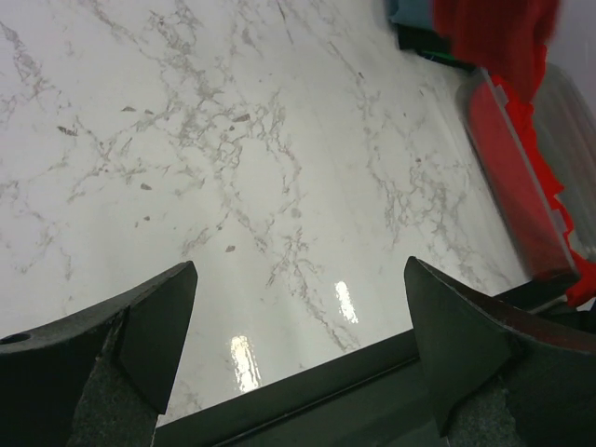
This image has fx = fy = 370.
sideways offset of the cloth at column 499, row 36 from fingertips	215 mm to the right
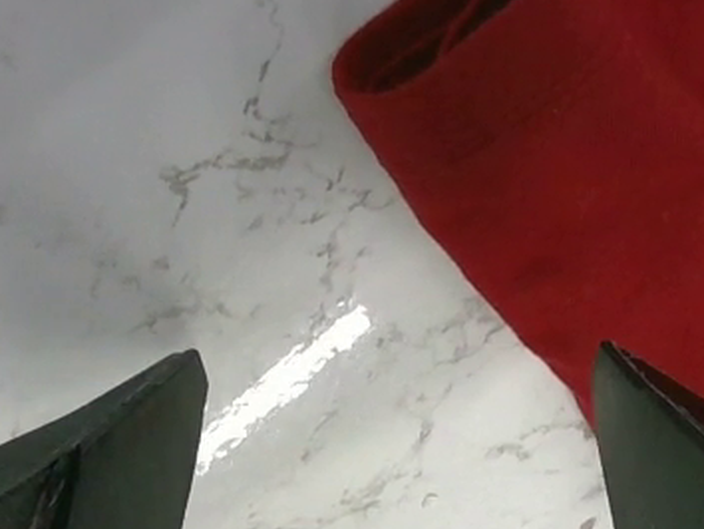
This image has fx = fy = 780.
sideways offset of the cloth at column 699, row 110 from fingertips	72 mm to the right
